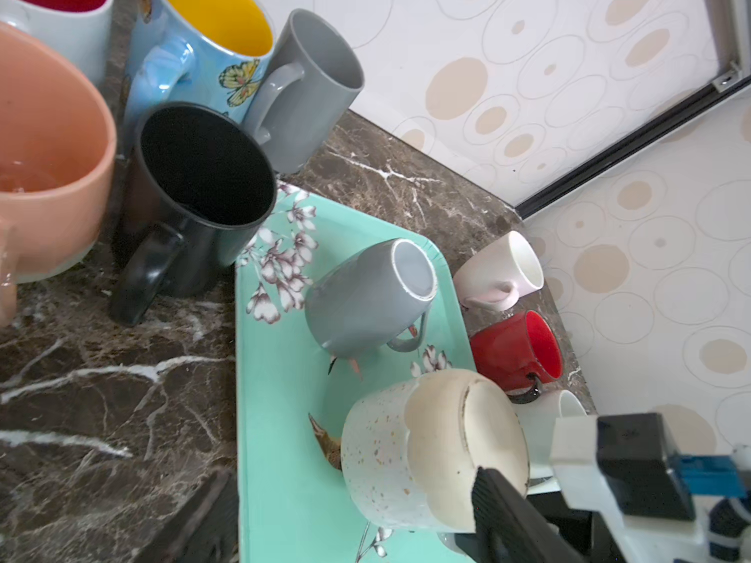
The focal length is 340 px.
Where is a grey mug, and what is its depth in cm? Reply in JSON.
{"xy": [363, 303], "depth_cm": 26.2}
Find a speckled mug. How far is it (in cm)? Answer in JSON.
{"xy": [399, 453], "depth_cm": 19.7}
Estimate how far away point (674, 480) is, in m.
0.129
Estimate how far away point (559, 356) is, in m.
0.445
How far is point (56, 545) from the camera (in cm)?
16.7
